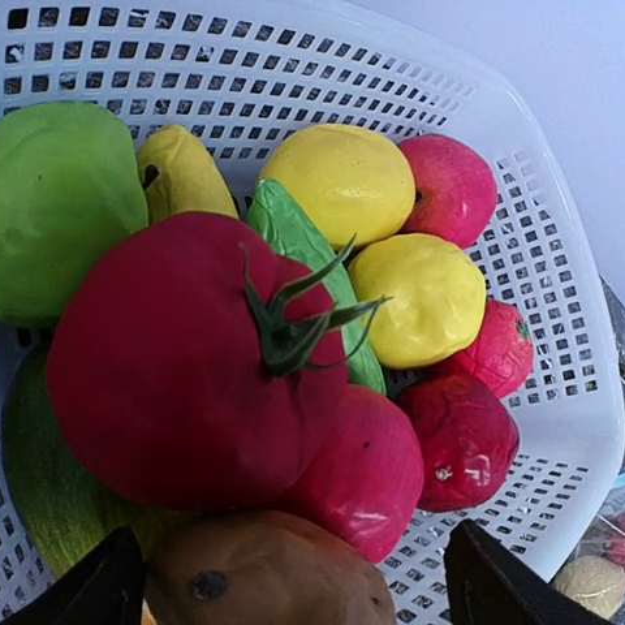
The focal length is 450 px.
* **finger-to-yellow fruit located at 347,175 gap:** 15 cm
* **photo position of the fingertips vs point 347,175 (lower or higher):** lower
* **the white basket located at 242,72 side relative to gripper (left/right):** left
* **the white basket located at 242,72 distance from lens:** 16 cm
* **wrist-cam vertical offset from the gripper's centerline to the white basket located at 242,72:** up 11 cm
